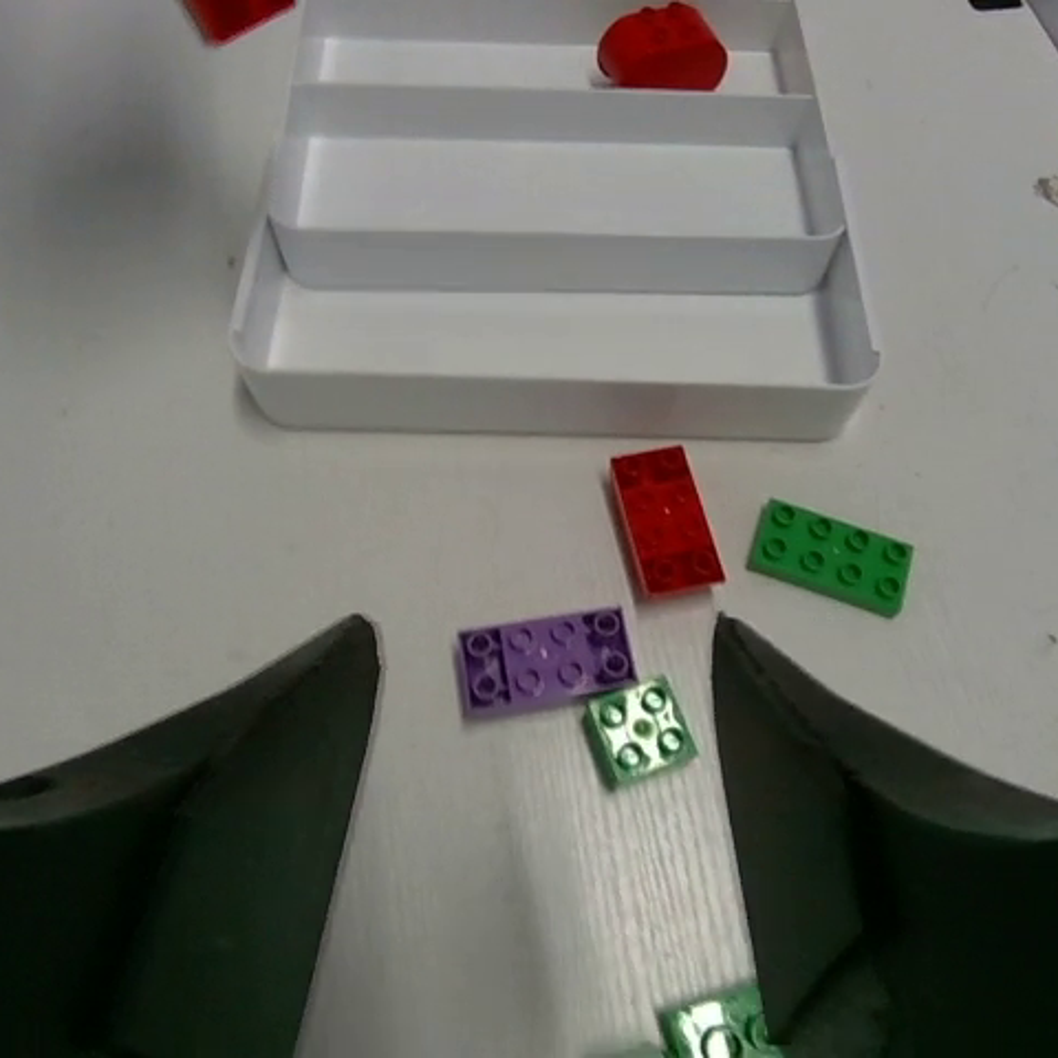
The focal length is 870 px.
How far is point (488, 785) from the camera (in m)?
0.319
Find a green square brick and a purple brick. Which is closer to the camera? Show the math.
Green square brick: at (719, 1026), depth ≈ 28.1 cm
Purple brick: at (543, 662), depth ≈ 32.1 cm
Compare the depths: 28.1 < 32.1
Answer: green square brick
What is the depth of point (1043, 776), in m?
0.333
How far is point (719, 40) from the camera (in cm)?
49.2
